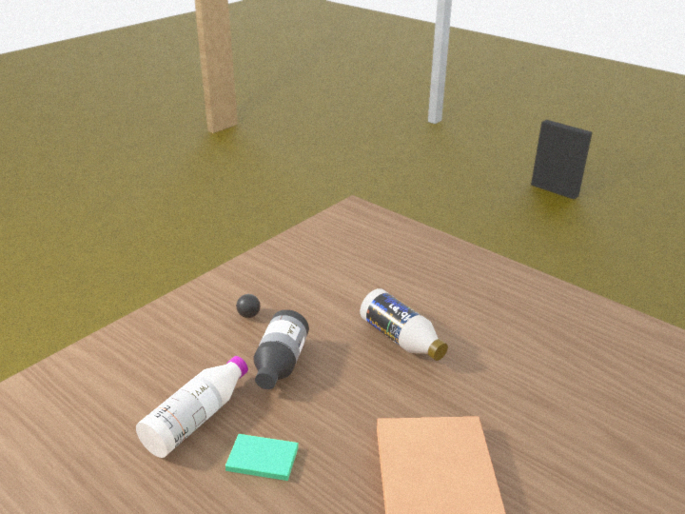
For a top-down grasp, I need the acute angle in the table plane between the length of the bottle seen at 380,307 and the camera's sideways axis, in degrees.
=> around 51°
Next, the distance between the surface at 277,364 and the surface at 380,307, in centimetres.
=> around 19.7 centimeters
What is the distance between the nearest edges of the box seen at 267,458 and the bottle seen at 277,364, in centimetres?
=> around 8.3 centimeters
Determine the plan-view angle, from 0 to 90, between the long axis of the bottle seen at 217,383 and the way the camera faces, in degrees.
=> around 33°
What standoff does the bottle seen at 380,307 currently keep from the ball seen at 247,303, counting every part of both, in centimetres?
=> around 16.6 centimeters
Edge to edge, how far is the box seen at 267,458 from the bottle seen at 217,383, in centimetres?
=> around 4.8 centimeters
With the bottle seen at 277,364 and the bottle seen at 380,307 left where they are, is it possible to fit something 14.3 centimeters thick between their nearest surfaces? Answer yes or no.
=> no
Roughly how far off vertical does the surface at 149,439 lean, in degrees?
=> around 0°
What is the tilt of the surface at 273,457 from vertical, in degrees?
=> around 90°
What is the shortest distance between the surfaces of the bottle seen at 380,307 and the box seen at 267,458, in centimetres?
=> around 23.6 centimeters
